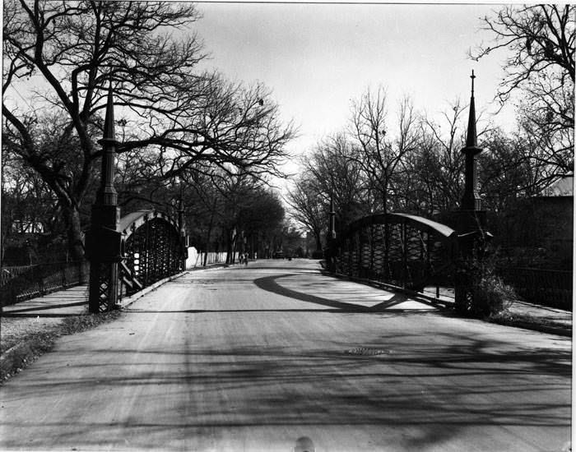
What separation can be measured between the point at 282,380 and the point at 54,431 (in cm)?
249

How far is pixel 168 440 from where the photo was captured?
13.9 feet

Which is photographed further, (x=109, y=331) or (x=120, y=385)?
(x=109, y=331)

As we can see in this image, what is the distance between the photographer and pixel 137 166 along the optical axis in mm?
32656

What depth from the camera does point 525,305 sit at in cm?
1419

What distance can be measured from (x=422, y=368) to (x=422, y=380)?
0.66 meters

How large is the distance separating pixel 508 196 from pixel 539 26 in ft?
27.9

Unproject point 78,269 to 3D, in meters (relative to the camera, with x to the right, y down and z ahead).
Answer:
(-8.00, 1.65, 19.73)

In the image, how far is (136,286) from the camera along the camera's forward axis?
1745 centimetres

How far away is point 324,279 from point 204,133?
9.92 meters

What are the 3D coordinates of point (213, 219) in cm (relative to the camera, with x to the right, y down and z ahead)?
(-728, -68, 5047)

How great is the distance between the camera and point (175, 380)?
6.07 meters

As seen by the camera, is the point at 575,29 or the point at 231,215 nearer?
the point at 575,29

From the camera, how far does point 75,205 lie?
22.5 meters

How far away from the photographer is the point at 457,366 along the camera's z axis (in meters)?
6.74

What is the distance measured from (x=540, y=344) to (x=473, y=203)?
193 inches

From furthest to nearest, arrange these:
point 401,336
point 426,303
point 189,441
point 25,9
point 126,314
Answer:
point 25,9
point 426,303
point 126,314
point 401,336
point 189,441

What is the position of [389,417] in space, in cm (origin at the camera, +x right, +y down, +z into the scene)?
(93, 176, 475)

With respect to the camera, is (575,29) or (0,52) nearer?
(0,52)

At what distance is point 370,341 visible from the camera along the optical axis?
28.5 ft

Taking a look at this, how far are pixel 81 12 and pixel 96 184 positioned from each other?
21.0 meters

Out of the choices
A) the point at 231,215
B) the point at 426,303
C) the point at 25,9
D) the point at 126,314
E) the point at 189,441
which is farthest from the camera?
the point at 231,215

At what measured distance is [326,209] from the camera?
2203 inches
